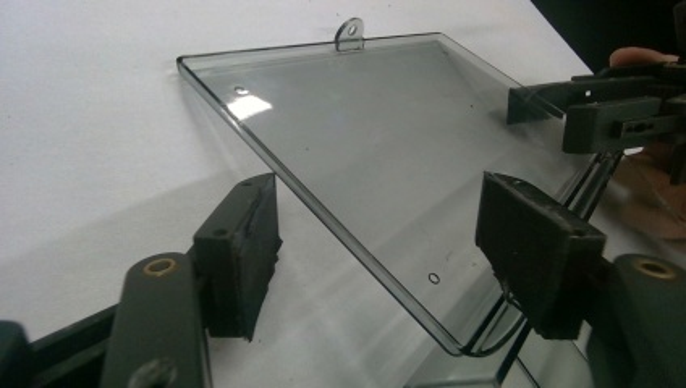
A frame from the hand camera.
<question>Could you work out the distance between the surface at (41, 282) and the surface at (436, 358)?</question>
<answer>~11.5 cm.</answer>
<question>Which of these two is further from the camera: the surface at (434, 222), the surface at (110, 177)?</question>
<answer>The surface at (434, 222).</answer>
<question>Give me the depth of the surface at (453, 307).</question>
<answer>~13.4 cm.</answer>
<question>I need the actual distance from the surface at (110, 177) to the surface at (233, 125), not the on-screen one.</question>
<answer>~4.3 cm.</answer>
